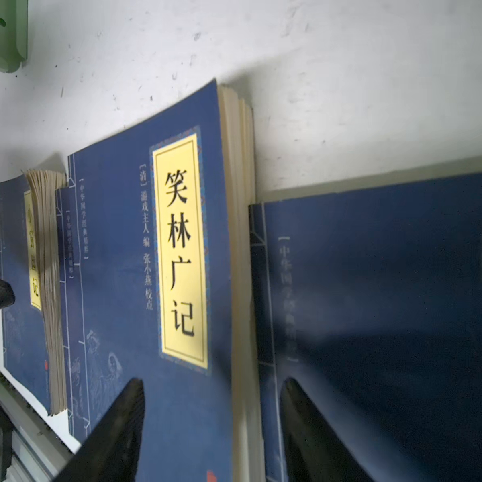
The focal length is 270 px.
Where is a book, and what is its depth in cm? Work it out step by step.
Pixel: (32, 330)
Edge pixels: (30, 170), (32, 394)
Size in pixels = √((32 - 30)² + (394 - 170)²) = 224 px
True size ≈ 18.2 cm
Depth = focal length · true size / size in pixels = 270 · 18.2 / 224 = 21.9 cm
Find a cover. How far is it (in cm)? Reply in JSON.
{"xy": [145, 233], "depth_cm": 13.7}
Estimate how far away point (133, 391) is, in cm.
8.5
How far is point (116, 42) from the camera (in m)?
0.17
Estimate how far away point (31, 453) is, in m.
0.28
